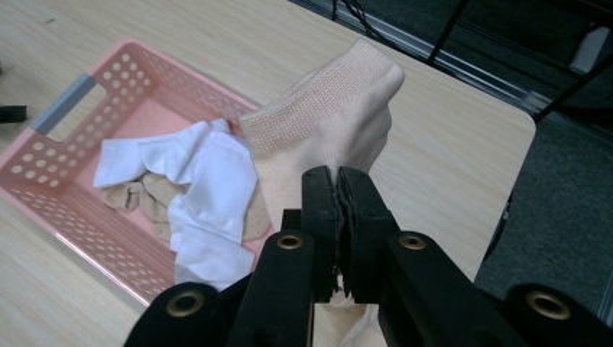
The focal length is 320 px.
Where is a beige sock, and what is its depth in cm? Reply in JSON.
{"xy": [323, 126], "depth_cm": 13.6}
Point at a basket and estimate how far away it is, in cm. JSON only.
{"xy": [161, 97], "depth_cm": 42.4}
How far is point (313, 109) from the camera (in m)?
0.14
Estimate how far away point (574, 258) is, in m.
0.97
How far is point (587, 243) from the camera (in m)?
0.98
